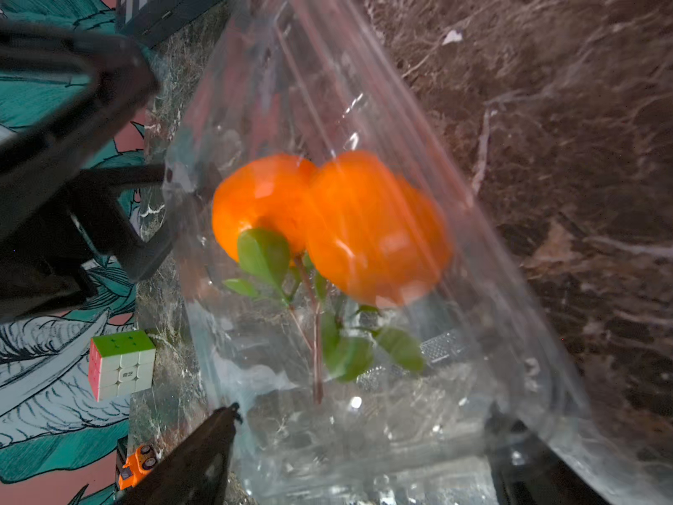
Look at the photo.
estimated depth of pixel (575, 326) ... 10 cm
pixel (38, 408) observed depth ... 43 cm
closer to viewer pixel (566, 318) vs pixel (196, 477) ... pixel (196, 477)
range to pixel (600, 152) ... 10 cm
sensor-to-pixel (266, 211) distance ... 13 cm
sensor-to-pixel (104, 96) distance ... 8 cm
